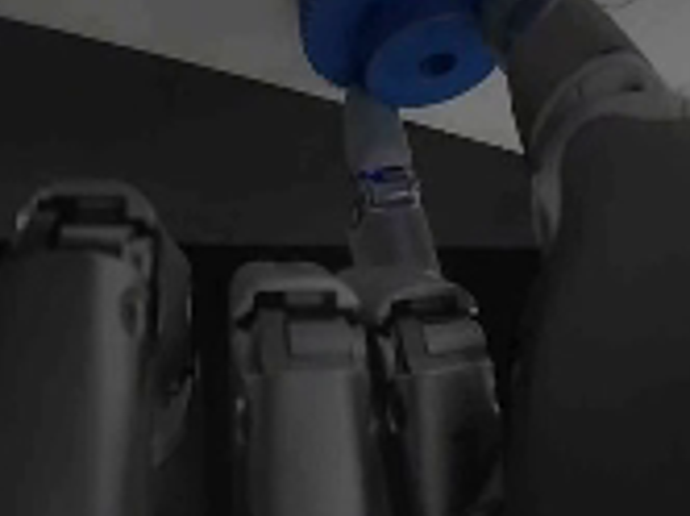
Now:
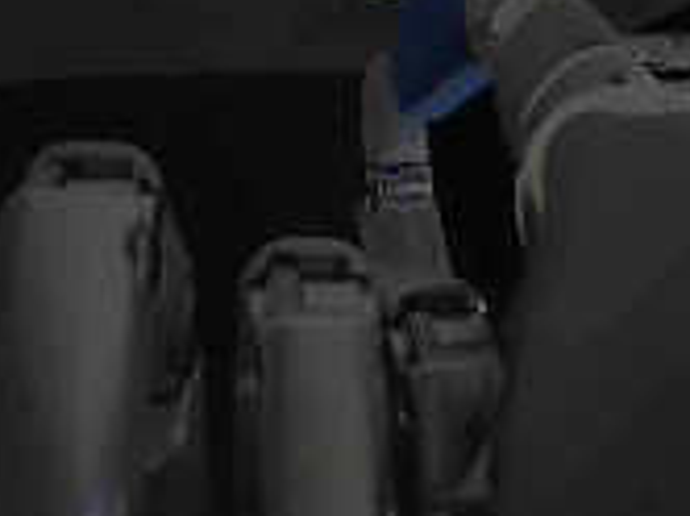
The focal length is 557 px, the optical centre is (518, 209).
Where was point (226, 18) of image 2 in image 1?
[436, 200]
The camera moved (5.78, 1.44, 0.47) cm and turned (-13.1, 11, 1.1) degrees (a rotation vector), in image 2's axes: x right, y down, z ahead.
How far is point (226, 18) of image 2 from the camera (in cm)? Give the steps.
In image 1: (436, 200)
Lens distortion: too large to triangulate
Depth ~ 27.0 cm
